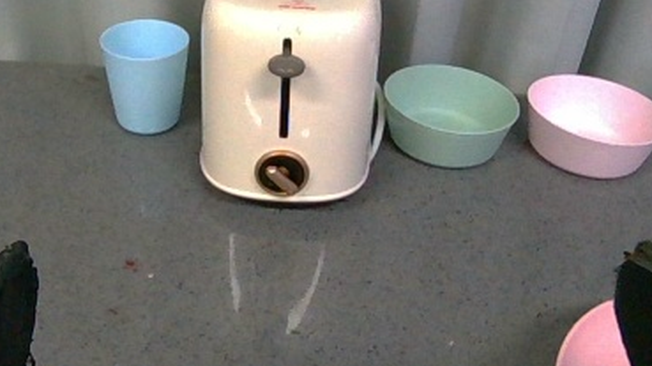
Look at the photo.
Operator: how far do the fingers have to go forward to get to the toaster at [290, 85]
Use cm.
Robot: About 35.7cm
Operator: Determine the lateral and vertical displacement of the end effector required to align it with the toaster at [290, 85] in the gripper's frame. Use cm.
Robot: Right 1.2cm / down 15.4cm
